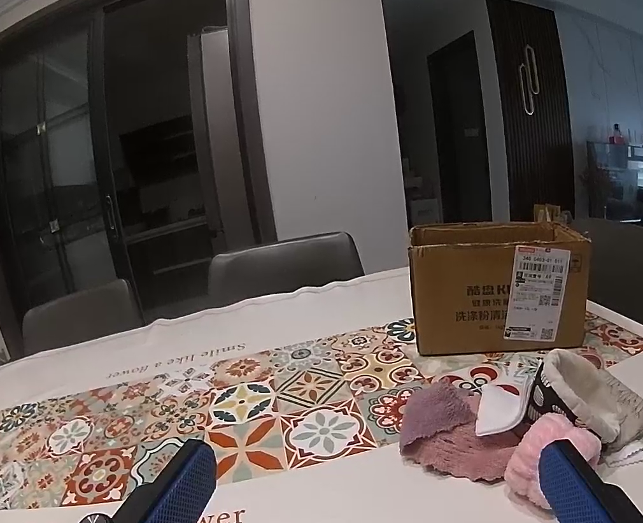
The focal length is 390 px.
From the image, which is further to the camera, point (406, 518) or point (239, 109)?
point (239, 109)

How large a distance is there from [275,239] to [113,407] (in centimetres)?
125.7

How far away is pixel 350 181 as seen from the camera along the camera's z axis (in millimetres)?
1706

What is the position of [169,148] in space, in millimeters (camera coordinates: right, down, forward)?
(-1487, -1133, 3527)

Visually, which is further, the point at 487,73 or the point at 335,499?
the point at 487,73

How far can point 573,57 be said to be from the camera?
2472 millimetres

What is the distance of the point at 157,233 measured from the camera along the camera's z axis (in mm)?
3437

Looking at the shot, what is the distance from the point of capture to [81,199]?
1.66 meters

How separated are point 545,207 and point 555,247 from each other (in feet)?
7.85

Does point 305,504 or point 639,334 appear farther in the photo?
point 639,334

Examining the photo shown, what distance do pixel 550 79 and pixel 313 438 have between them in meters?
3.20

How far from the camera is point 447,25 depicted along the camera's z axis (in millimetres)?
2952

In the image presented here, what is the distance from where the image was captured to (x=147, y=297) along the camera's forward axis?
137.38 inches

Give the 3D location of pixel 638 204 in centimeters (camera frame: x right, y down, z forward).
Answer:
(282.7, -67.5, 271.1)

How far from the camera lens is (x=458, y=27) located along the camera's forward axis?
2806 mm

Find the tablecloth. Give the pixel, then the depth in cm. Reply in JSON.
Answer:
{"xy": [230, 366], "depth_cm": 57.7}

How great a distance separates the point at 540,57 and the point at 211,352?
3127 millimetres

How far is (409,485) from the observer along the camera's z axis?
0.29 meters
